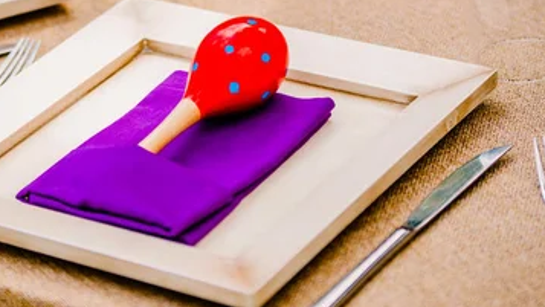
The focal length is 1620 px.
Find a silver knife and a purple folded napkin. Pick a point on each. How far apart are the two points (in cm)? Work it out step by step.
Silver knife: at (402, 235), depth ≈ 97.9 cm
Purple folded napkin: at (177, 170), depth ≈ 101.0 cm
Difference across the image ≈ 14.1 cm
Depth difference = 101.0 − 97.9 = 3.1 cm
Distance = √(difference across the image² + depth difference²) = √(14.1² + 3.1²) = 14.4 cm
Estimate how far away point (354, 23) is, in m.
1.27
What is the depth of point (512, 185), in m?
1.03
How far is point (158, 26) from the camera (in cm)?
120.8
